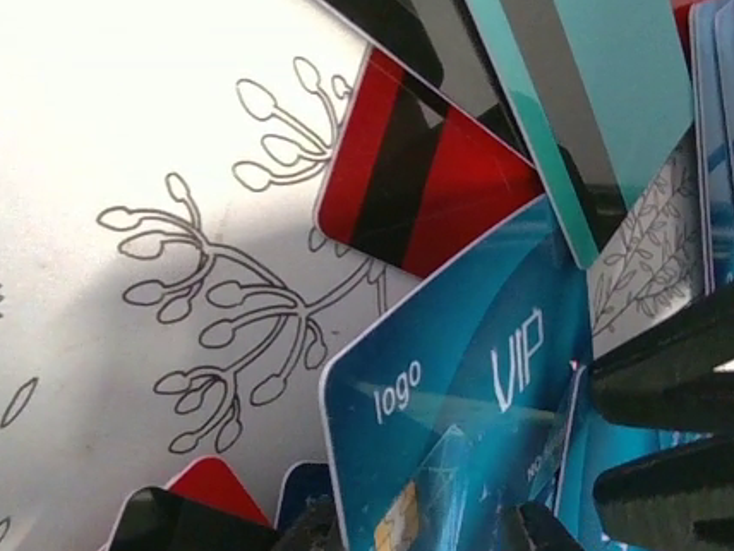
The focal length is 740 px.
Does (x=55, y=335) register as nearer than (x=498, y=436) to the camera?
Yes

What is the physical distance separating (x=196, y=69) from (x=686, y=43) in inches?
4.54

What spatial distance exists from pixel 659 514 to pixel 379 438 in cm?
5.5

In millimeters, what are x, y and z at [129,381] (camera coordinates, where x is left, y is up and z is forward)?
(27, -12, 88)

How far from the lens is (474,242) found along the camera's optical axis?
0.388 ft

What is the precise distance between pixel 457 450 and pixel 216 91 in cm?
6.0

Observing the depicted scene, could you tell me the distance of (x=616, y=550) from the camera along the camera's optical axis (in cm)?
15.4

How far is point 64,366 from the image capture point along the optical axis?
0.083 meters

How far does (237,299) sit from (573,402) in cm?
7.4

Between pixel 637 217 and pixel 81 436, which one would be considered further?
pixel 637 217

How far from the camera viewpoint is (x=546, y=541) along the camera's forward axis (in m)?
0.076

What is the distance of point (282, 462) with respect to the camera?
0.103m

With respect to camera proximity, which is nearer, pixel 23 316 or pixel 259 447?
pixel 23 316

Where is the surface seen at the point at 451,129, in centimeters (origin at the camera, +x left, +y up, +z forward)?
(-1.3, 2.3, 11.6)

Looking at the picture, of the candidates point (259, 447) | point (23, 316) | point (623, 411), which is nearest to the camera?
point (23, 316)

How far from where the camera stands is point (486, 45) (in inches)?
4.51

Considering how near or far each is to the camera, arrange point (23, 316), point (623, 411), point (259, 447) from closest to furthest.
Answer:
point (23, 316) < point (259, 447) < point (623, 411)

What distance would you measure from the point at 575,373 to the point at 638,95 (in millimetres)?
56

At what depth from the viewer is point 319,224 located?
102 mm

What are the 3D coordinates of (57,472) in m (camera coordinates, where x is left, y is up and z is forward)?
(0.034, -0.022, 0.084)

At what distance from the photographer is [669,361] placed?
133 millimetres

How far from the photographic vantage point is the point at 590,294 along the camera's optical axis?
148mm
